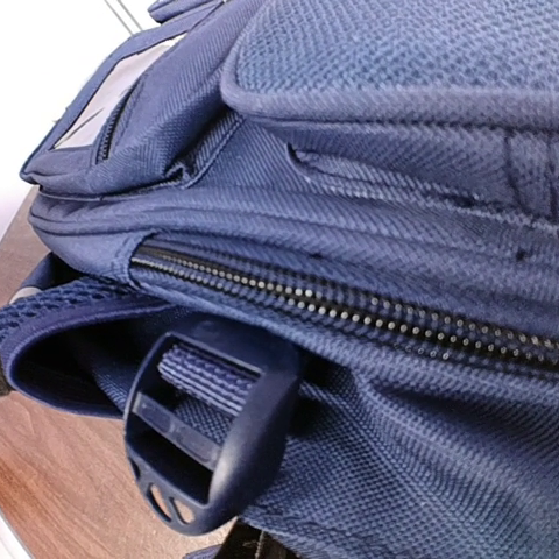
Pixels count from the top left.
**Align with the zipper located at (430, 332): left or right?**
right

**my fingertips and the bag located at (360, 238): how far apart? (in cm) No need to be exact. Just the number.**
7

